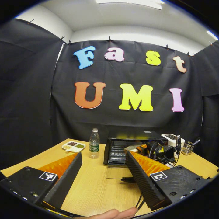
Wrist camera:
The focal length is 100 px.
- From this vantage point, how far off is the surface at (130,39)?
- From where the picture was taken, the surface at (130,39) is about 96.9cm away.
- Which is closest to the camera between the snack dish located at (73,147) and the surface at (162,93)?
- For the snack dish located at (73,147) versus the surface at (162,93), closer to the camera is the snack dish located at (73,147).
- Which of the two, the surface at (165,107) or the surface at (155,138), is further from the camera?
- Of the surface at (165,107) and the surface at (155,138), the one sitting further away is the surface at (165,107).
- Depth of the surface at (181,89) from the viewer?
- Measured from the camera, the surface at (181,89) is 82.4cm away.
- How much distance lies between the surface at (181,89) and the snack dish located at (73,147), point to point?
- The direct distance between the surface at (181,89) and the snack dish located at (73,147) works out to 120.7cm.
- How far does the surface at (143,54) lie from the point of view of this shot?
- The distance between the lens and the surface at (143,54) is 94.0cm.
